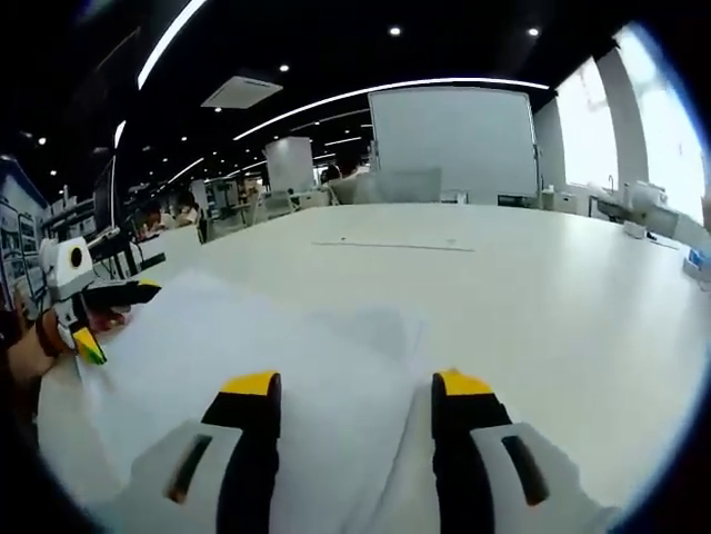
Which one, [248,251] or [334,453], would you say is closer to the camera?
[334,453]

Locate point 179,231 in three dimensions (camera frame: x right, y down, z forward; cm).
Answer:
(-155.9, -33.9, 161.4)

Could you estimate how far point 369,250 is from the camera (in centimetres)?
37.1

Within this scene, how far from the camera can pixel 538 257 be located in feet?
0.89

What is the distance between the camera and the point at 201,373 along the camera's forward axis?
0.13 metres

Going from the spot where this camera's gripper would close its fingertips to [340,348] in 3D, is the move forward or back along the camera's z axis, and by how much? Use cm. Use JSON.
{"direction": "forward", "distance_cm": 3.3}

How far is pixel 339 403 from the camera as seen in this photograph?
0.376ft

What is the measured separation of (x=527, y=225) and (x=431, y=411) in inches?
22.30

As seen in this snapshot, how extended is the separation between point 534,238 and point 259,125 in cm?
520.9

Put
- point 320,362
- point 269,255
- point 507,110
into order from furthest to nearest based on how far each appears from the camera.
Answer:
1. point 507,110
2. point 269,255
3. point 320,362

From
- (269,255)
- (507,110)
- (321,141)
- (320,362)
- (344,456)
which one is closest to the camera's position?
(344,456)

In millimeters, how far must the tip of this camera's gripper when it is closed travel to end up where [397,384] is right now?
17

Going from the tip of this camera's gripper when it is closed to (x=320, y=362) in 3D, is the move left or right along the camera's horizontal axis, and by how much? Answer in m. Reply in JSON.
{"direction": "left", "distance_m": 0.035}

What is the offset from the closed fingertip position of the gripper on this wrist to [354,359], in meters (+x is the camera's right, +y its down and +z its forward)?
(-0.012, 0.004, 0.020)

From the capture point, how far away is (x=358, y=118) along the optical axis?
4.58m

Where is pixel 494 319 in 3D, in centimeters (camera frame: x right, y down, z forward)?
(11.4, 4.1, 16.6)

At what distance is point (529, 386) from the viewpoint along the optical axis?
0.10 metres

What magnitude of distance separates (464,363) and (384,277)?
0.499 feet

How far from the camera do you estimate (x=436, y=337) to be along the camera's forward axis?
159mm

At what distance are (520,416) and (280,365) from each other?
0.15m

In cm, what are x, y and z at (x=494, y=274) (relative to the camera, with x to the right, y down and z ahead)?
(16.4, 0.5, 24.2)

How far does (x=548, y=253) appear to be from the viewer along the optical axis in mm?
284

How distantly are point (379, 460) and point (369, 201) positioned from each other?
1122mm

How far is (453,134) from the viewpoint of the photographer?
3.171 ft

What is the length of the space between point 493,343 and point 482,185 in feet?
3.80

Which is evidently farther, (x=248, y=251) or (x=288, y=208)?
(x=288, y=208)

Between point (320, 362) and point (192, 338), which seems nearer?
point (320, 362)
